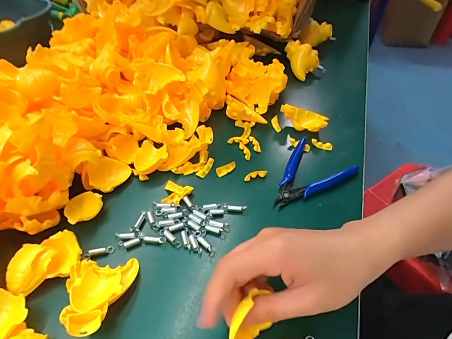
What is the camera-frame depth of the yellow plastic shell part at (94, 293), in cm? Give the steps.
Edges: (132, 258), (74, 336)
Real span across the line of sight ~ 8.3 cm
Span in pixels = sqrt((132 - 74)**2 + (336 - 258)**2) = 97 px
Focal length ~ 290 px
Distance = focal length * real span / span in pixels = 290 * 8.3 / 97 = 24.8 cm
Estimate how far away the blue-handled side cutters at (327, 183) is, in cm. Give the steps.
Edges: (306, 142), (274, 202)
Real span across the line of sight ~ 8.2 cm
Span in pixels = sqrt((306 - 274)**2 + (202 - 142)**2) = 68 px
Distance = focal length * real span / span in pixels = 290 * 8.2 / 68 = 35.0 cm
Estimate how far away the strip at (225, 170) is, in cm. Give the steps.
Edges: (216, 173), (235, 165)
Real span across the line of sight ~ 2.7 cm
Span in pixels = sqrt((235 - 216)**2 + (173 - 165)**2) = 21 px
Distance = focal length * real span / span in pixels = 290 * 2.7 / 21 = 37.3 cm
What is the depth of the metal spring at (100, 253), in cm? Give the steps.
Edges: (82, 255), (114, 248)
Real span across the line of sight ~ 3.2 cm
Span in pixels = sqrt((114 - 82)**2 + (255 - 248)**2) = 33 px
Distance = focal length * real span / span in pixels = 290 * 3.2 / 33 = 28.1 cm
